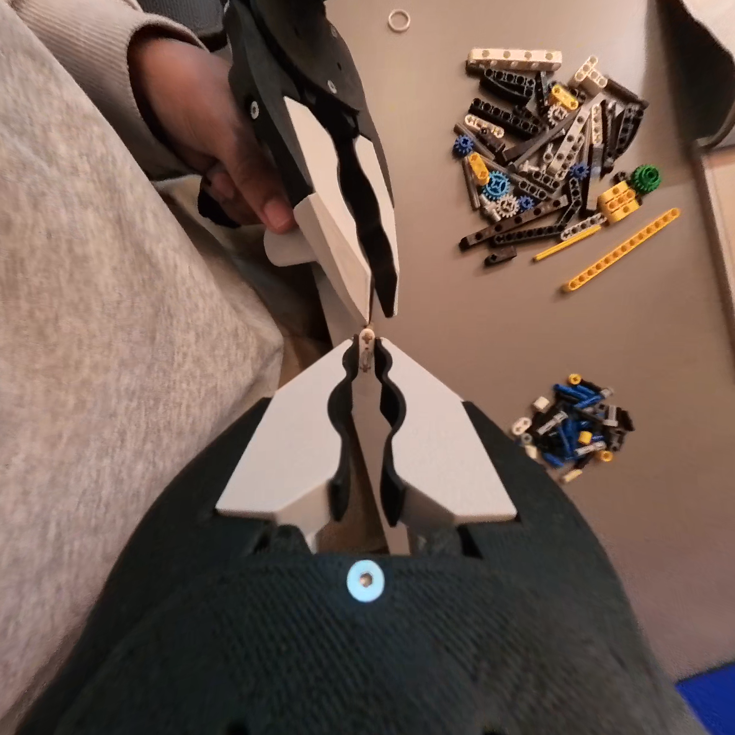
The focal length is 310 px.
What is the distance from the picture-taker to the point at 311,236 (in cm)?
14.4

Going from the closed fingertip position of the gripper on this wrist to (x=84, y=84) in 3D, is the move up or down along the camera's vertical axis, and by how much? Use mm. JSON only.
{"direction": "up", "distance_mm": 131}

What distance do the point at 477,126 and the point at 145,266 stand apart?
0.818 ft

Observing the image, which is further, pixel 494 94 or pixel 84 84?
pixel 494 94

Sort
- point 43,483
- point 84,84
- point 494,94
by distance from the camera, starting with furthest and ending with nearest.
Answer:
point 494,94, point 84,84, point 43,483

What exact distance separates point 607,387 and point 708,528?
0.452 ft

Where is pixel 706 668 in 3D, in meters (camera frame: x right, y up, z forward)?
(0.267, -0.237, 0.243)

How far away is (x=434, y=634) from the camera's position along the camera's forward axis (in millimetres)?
44

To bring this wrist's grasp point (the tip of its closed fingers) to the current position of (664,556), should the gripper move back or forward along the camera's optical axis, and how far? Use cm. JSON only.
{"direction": "forward", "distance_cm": 9.0}

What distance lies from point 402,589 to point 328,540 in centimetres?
23.9

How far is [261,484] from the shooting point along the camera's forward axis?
2.73 inches

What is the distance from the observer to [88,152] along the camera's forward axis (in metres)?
0.155

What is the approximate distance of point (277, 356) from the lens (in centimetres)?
22.2

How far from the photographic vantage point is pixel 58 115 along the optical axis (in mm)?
146

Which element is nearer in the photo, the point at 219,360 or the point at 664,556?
the point at 219,360

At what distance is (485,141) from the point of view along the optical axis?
234 mm

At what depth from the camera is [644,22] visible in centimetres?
24.3

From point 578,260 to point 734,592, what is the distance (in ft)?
0.953

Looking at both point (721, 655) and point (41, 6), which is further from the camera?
point (721, 655)

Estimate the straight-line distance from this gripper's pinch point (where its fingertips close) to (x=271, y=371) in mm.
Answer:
97

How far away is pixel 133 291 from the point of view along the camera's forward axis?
0.531 feet

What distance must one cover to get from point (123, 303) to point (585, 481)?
331 millimetres

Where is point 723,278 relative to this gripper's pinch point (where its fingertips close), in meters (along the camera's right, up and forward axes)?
(0.280, 0.056, 0.090)

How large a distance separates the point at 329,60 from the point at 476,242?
0.139m

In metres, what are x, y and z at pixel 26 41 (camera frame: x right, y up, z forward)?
(-0.153, 0.146, 0.139)

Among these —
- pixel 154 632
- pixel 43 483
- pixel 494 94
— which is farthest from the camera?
pixel 494 94

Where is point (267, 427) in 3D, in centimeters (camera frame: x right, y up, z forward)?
(-2.7, -1.6, 8.4)
